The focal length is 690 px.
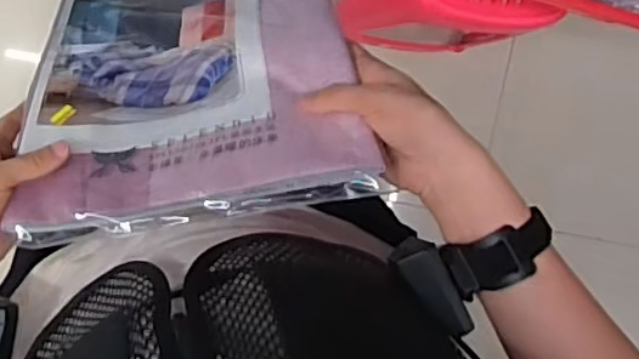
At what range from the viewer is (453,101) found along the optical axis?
167.8 centimetres

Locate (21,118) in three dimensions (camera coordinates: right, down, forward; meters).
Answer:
(-0.253, -0.051, 0.555)

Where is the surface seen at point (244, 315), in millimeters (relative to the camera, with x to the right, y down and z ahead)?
(-45, 78, 410)

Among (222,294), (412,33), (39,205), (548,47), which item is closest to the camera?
(222,294)

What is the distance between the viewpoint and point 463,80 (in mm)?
1644

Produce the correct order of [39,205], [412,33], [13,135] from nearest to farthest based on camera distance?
[39,205] < [13,135] < [412,33]

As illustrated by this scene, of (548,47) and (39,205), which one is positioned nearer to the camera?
(39,205)

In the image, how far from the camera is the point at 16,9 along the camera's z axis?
1.440 meters

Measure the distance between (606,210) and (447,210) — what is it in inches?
64.67

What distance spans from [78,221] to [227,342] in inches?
6.57

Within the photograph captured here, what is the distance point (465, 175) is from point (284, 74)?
0.530 ft

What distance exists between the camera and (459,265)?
523 millimetres

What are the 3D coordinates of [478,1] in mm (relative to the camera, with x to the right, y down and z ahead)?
(254, -293, 1165)

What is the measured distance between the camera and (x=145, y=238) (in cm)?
54.1

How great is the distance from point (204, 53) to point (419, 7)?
660 millimetres

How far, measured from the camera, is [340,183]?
50.1 centimetres

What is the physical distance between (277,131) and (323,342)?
0.153 m

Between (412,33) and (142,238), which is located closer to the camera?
(142,238)

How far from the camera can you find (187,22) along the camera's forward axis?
2.156ft

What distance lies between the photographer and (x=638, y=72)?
74.77 inches

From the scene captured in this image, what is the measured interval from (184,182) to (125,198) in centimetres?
4.6

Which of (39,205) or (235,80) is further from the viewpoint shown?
(235,80)

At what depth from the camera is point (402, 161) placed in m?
0.521
